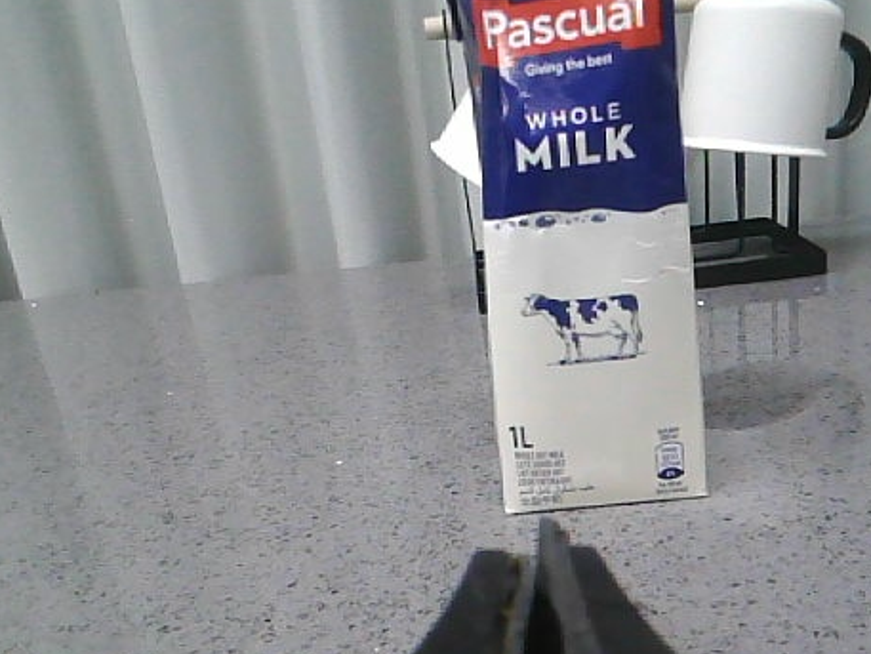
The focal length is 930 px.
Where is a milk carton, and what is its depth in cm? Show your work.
Location: (587, 246)
Endpoints: (485, 247), (688, 232)
Apparent size = √((688 - 485)² + (247 - 232)²) = 204 px
True size ≈ 6.5 cm
Depth = focal length × true size / apparent size = 930 × 6.5 / 204 = 29.6 cm
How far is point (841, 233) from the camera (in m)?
0.718
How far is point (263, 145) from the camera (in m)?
0.755
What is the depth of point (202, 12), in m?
0.715
